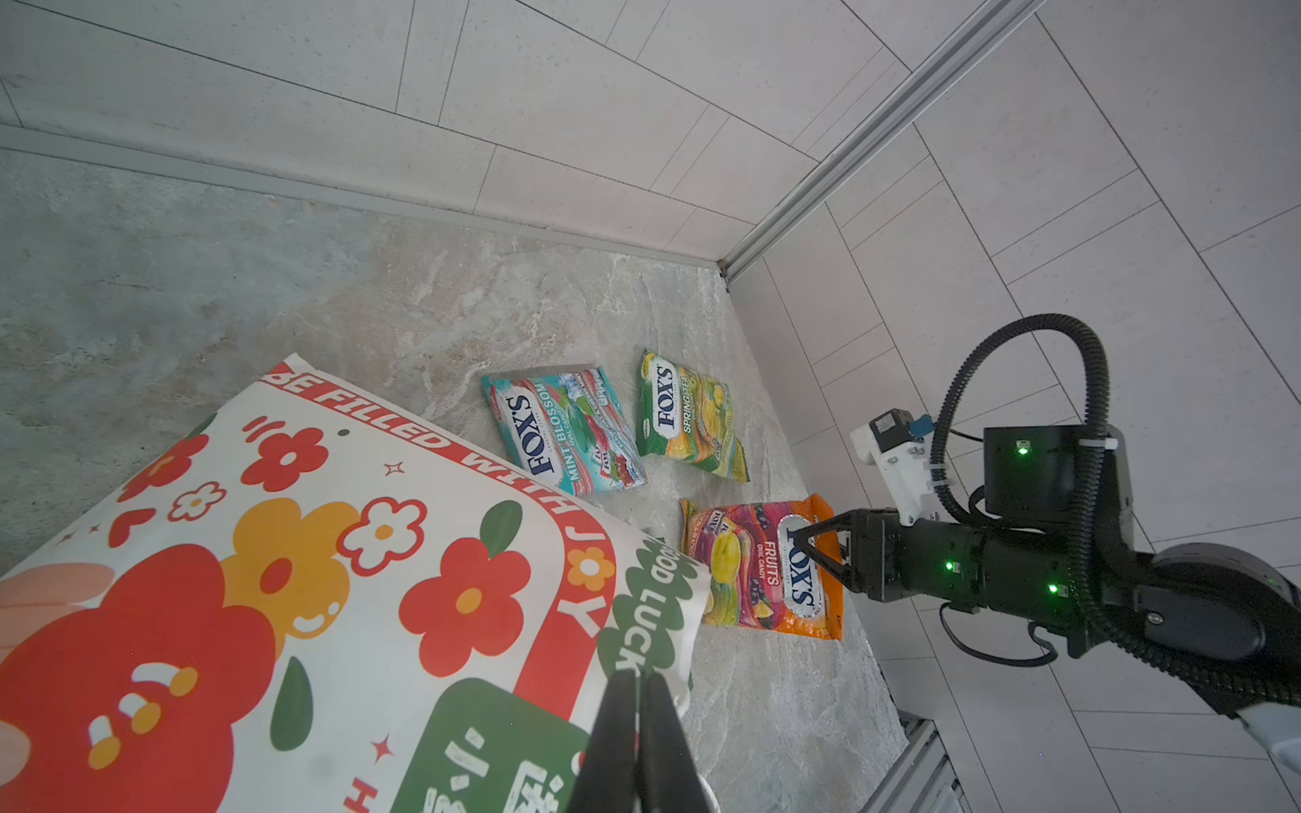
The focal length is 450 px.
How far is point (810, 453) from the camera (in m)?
0.756
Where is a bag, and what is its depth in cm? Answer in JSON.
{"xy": [770, 591], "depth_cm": 44.1}
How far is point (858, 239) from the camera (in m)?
0.667
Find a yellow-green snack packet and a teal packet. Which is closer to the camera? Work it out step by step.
Yellow-green snack packet: pixel (688, 421), depth ≈ 58.0 cm
Teal packet: pixel (558, 413), depth ≈ 47.0 cm
Compare the depths: 47.0 < 58.0
Closer to the camera: teal packet
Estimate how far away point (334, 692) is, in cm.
15.9
